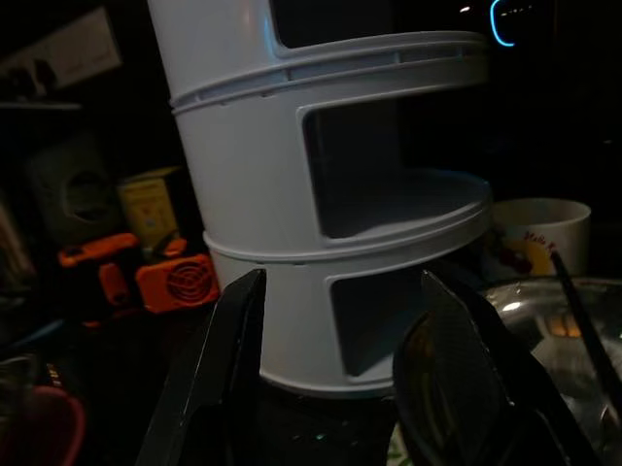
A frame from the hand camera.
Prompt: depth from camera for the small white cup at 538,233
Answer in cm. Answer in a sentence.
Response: The small white cup at 538,233 is at a depth of 30.0 cm.

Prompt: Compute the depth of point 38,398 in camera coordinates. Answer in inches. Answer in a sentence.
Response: The camera sees point 38,398 at a depth of 11.7 in.

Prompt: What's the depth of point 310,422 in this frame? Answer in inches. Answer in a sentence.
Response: The range from the camera to point 310,422 is 10.1 in.

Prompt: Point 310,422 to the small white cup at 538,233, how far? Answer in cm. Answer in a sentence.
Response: From point 310,422 to the small white cup at 538,233 it is 22.0 cm.

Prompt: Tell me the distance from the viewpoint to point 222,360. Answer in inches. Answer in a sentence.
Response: In this image, the depth of point 222,360 is roughly 2.8 in.

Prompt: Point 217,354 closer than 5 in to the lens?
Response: yes

